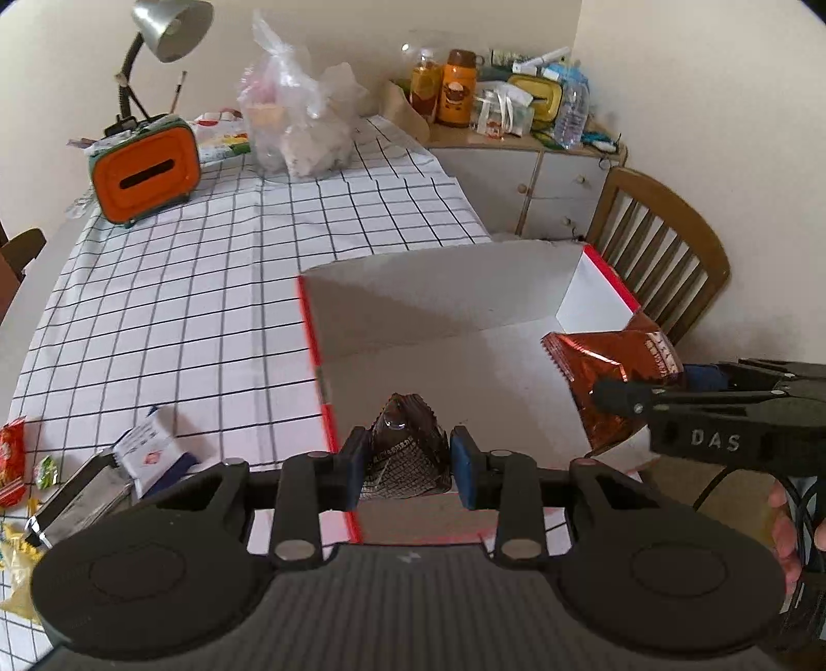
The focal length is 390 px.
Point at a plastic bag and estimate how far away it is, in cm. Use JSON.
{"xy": [273, 89], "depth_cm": 46.2}
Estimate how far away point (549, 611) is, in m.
0.044
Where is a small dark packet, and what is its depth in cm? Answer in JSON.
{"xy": [408, 462], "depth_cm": 13.0}
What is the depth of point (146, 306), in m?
0.397
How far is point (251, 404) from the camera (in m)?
0.331
